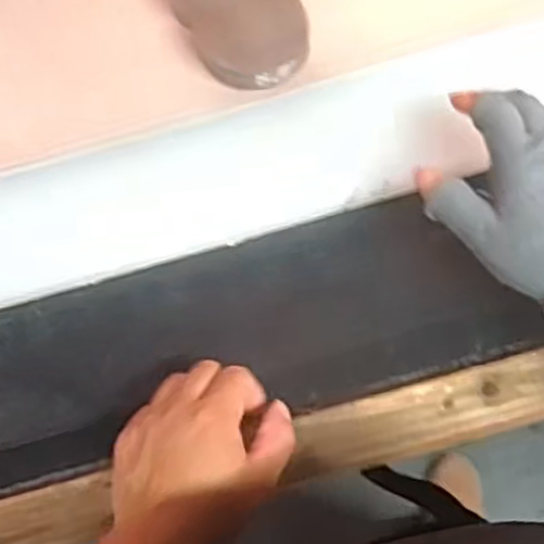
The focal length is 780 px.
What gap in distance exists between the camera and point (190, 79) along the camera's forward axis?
21.47 inches

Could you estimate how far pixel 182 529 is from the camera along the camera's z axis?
40.4cm

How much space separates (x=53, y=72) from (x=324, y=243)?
0.23 m

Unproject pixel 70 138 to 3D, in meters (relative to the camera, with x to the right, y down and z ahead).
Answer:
(-0.139, -0.093, 0.545)

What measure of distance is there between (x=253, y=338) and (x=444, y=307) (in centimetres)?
29.4

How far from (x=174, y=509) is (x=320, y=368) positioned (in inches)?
5.34

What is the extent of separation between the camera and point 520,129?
0.42 meters

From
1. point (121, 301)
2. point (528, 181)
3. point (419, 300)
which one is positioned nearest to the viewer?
point (528, 181)

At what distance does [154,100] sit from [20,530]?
0.28m

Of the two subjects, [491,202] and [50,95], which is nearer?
[491,202]

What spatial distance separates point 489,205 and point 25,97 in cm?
32.8

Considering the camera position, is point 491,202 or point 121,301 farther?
point 121,301

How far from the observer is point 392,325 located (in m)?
0.73

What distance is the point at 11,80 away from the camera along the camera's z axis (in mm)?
548

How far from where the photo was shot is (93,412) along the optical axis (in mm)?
483

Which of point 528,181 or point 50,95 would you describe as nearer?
point 528,181

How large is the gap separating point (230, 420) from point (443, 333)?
0.36 metres

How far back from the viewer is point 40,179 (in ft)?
1.76

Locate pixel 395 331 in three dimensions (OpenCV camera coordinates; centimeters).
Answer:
(11.6, 5.5, 73.3)

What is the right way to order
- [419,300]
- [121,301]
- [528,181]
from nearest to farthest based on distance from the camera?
[528,181] < [121,301] < [419,300]

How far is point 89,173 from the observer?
54.3 cm

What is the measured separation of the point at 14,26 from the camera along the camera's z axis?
21.99 inches

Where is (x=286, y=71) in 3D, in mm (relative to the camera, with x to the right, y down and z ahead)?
(10, -133, 509)
